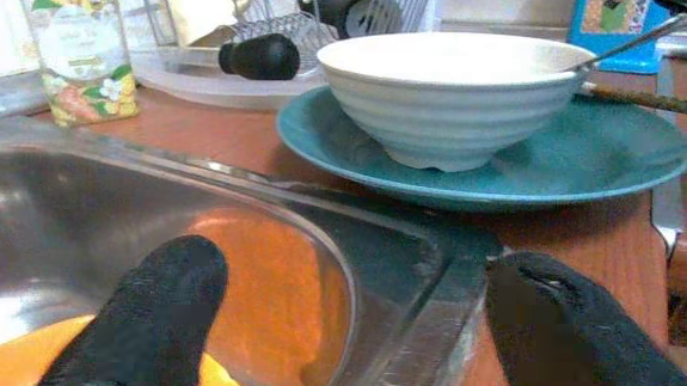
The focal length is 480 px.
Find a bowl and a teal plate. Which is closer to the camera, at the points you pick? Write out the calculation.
Bowl: pixel (445, 99), depth ≈ 23.9 cm
Teal plate: pixel (601, 149), depth ≈ 30.0 cm
Comparison: 23.9 < 30.0
Answer: bowl
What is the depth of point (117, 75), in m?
0.429
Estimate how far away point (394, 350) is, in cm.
17.5
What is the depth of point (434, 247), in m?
0.234
